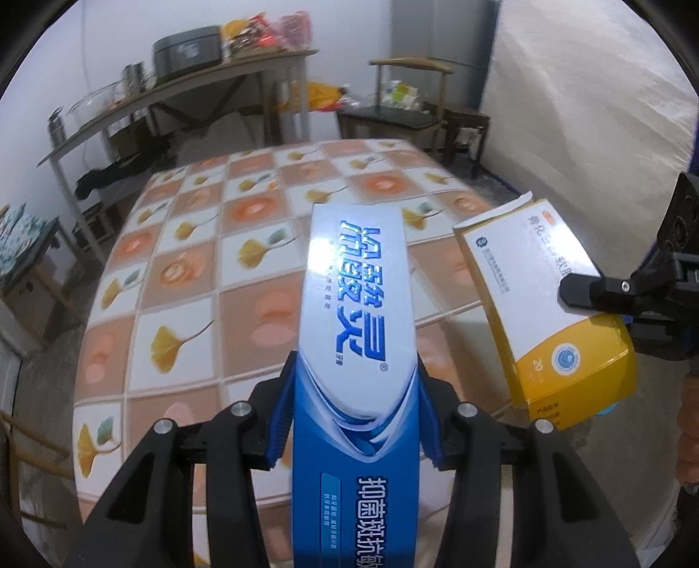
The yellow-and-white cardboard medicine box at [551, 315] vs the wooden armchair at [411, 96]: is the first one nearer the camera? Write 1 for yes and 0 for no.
1
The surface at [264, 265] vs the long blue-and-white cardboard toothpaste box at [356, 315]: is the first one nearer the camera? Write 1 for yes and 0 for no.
0
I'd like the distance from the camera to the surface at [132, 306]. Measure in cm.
22.3 cm from the camera.
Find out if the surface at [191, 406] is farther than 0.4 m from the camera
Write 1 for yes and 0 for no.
0
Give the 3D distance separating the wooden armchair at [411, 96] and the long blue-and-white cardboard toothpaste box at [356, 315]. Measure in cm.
Looks like 191.0 cm.
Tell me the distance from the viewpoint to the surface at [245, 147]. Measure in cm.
That's 122.4 cm.
